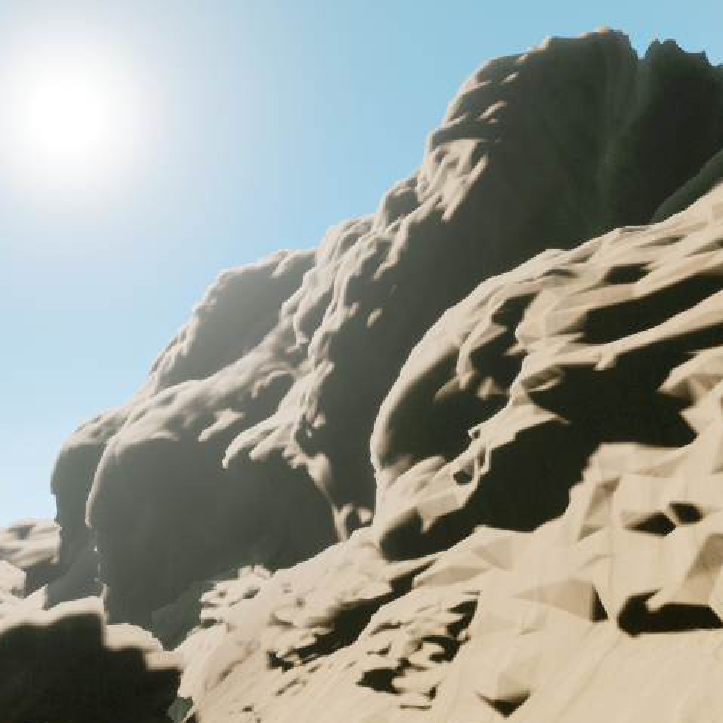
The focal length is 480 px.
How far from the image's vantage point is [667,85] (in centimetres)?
4699

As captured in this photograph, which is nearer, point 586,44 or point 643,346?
point 643,346

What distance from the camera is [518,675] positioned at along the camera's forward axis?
38.7 feet

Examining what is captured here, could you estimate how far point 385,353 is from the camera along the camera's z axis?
139 feet

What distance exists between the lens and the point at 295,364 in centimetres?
6536

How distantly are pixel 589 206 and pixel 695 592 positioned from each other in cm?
3725

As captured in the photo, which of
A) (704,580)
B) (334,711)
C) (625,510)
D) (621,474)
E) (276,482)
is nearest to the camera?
(704,580)

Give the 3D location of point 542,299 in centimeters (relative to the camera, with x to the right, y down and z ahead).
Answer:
(646, -224, 1800)

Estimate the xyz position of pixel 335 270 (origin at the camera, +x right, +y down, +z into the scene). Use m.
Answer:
(-3.64, -12.00, 63.82)

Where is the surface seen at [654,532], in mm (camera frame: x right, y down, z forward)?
(6872, 4040, 12043)

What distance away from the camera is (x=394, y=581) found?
67.0 feet

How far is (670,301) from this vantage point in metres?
14.9

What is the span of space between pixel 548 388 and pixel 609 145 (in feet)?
137

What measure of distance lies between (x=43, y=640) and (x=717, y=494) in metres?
25.6

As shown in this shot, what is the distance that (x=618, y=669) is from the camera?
10.2 metres

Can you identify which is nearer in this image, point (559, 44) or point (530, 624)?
point (530, 624)

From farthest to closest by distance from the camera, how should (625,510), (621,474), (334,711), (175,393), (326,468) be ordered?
(175,393) → (326,468) → (334,711) → (621,474) → (625,510)

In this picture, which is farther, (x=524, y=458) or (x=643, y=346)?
(x=524, y=458)

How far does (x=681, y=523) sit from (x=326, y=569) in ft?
57.4

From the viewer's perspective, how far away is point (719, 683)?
822 cm

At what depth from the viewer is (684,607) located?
34.1 feet

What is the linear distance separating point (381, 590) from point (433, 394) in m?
8.72

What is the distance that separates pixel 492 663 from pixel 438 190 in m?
37.0
